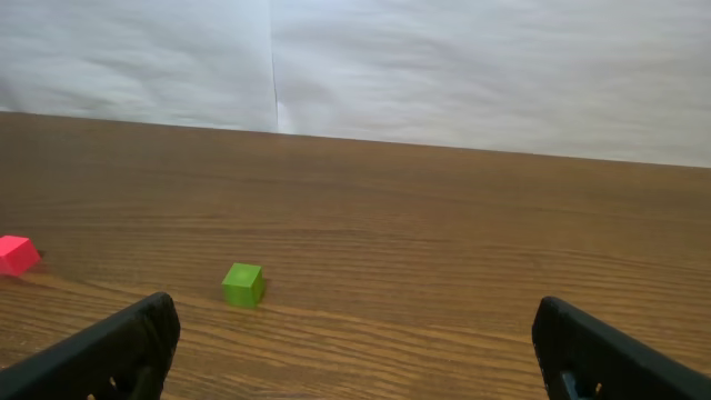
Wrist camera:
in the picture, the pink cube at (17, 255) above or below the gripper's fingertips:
Above
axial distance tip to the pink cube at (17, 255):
200 mm
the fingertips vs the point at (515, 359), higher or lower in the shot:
Higher
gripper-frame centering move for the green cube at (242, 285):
Left by 96 mm; down by 129 mm
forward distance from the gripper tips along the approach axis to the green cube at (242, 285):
160 mm
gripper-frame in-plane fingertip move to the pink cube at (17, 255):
Left by 324 mm; down by 132 mm
